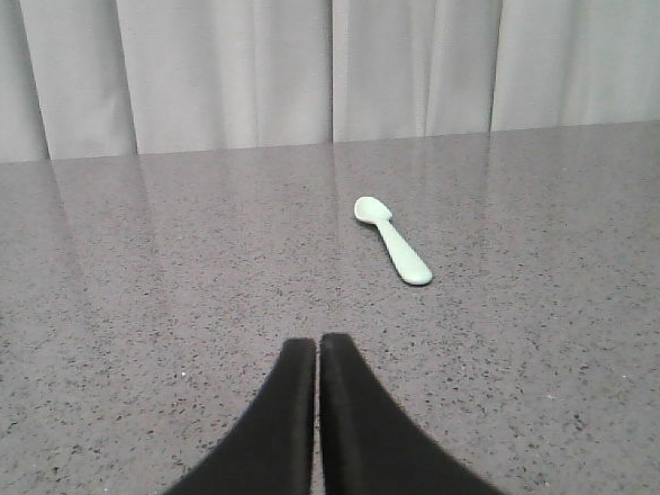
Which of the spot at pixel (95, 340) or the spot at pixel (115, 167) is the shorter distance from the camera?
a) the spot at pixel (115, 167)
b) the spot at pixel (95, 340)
b
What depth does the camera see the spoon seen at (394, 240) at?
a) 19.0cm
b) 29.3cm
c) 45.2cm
c
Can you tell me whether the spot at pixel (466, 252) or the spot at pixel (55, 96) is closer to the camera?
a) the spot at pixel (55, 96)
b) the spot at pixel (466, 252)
b
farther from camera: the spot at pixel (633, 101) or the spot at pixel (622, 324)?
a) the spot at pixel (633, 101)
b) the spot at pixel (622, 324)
a
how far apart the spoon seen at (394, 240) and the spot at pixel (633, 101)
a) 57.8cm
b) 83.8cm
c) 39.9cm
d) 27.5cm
a
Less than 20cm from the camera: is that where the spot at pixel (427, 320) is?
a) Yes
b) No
b
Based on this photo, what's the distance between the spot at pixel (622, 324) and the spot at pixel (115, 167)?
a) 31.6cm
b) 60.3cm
b
